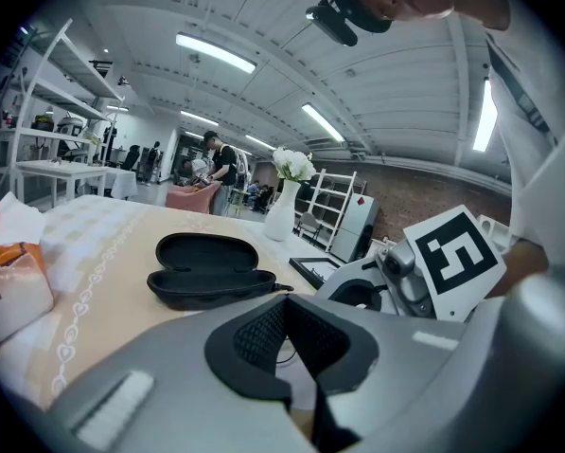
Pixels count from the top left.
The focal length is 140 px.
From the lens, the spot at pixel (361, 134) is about 252.8 cm away.
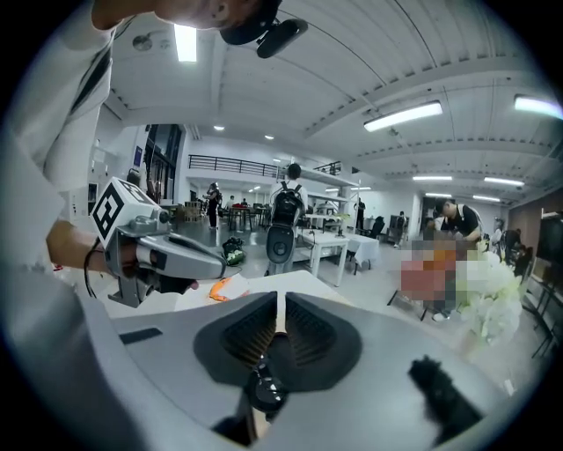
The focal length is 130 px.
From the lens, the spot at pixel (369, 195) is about 552.2 cm away.
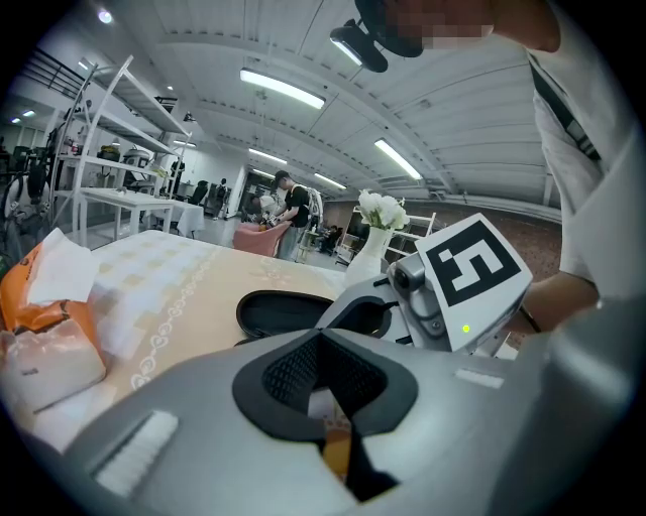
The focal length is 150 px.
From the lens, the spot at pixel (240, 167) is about 477.4 cm away.
